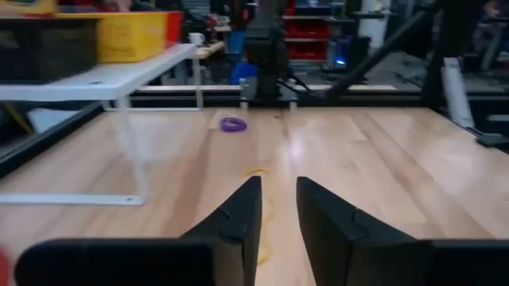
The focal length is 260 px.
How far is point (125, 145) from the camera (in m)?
0.422
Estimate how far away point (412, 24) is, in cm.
50.6
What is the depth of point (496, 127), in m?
0.576
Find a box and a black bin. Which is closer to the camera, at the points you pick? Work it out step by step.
Box: at (131, 32), depth ≈ 30.9 cm
Black bin: at (48, 48), depth ≈ 21.6 cm
Comparison: 21.6 < 30.9
Answer: black bin
